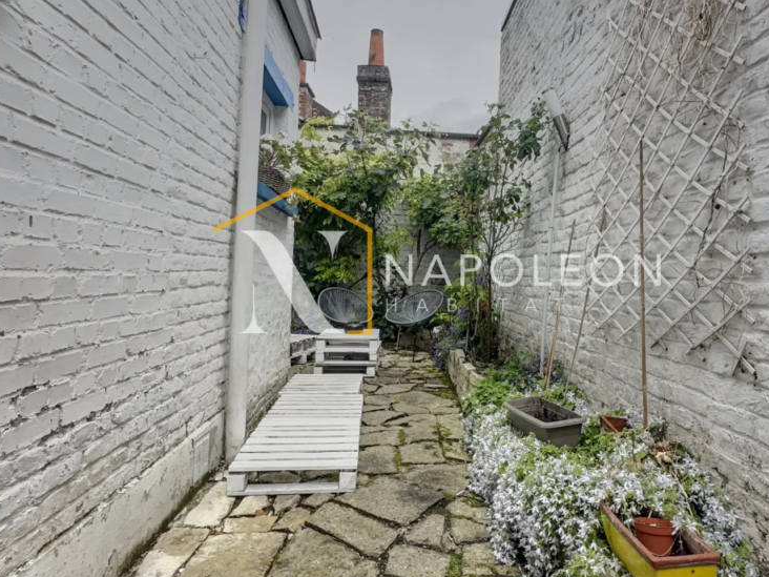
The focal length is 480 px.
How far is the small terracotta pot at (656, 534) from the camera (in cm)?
168.6
